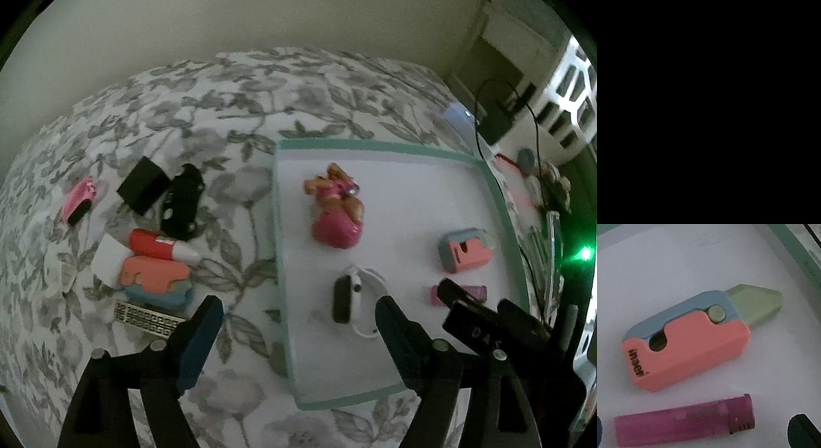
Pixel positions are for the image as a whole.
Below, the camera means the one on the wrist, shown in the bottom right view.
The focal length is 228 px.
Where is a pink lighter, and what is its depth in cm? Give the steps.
Location: (685, 421)
Opposite edges: (681, 406), (687, 441)
Apparent size = √((687 − 681)² + (441 − 406)²) = 36 px
Actual size ≈ 2.0 cm
Distance from the camera = focal length × actual size / apparent size = 228 × 2.0 / 36 = 12.7 cm
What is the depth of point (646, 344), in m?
0.127
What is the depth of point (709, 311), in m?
0.130
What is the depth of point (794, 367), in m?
0.134
